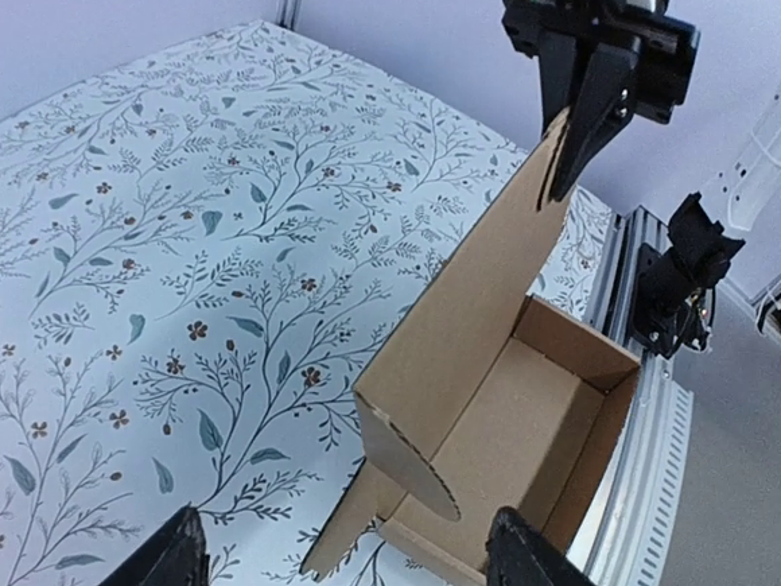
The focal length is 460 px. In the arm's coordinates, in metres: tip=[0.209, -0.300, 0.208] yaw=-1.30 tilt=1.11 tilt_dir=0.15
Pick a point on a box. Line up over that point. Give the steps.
Box: pixel (492, 400)
Going straight down, the gripper lands at: (272, 576)
Gap right in the image ≈ 0.137 m
Gap up in the image ≈ 0.113 m
Image right, in the arm's axes = (cos(yaw), sin(yaw)) = (cos(-1.30), sin(-1.30)) = (0.267, -0.964)
Image up, in the arm's axes = (-sin(yaw), cos(yaw)) = (0.964, 0.267)
Move = gap right × image right + gap up × image up = 0.137 × (0.267, -0.964) + 0.113 × (0.964, 0.267) = (0.146, -0.102) m
New position = tip + move = (0.209, -0.300) + (0.146, -0.102) = (0.355, -0.402) m
Distance to move = √(0.146² + (-0.102)²) = 0.178 m
Lined up before moving (within 0.02 m)? 0.178 ≥ 0.02, so no
